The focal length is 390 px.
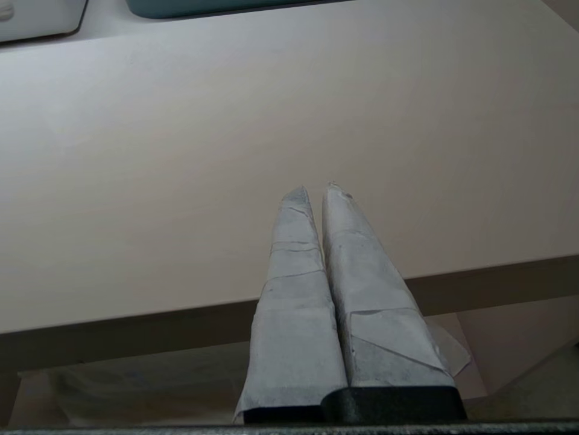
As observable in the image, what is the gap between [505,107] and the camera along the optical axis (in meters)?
0.275

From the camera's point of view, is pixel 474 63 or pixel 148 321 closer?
pixel 148 321

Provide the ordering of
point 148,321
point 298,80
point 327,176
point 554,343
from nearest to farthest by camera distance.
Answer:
point 148,321, point 327,176, point 298,80, point 554,343

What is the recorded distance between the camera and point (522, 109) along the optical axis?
273 millimetres

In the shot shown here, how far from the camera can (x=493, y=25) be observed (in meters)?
0.351

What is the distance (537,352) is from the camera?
43.7cm

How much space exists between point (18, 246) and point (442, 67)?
1.062 ft

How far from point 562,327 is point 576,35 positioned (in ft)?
0.902

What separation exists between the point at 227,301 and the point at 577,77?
311mm

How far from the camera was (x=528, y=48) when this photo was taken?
1.063 feet

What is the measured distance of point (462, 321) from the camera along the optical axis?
635mm

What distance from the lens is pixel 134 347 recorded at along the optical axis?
0.685ft

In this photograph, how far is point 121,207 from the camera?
23.4 centimetres

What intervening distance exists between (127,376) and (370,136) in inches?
20.87

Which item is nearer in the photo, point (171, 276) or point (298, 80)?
point (171, 276)

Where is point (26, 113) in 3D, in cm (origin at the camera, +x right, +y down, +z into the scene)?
(-20.8, -8.2, 30.5)

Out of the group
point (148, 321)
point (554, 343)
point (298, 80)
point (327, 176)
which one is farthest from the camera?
point (554, 343)

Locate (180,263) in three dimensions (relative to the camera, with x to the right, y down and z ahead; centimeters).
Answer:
(-5.7, 2.4, 20.5)

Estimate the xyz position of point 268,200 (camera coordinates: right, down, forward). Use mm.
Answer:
(-12, -10, 230)

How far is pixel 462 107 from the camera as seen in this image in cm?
27.8

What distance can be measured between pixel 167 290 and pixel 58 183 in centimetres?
12.0

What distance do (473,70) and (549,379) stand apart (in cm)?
89.7

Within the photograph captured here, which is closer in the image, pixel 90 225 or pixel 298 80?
pixel 90 225
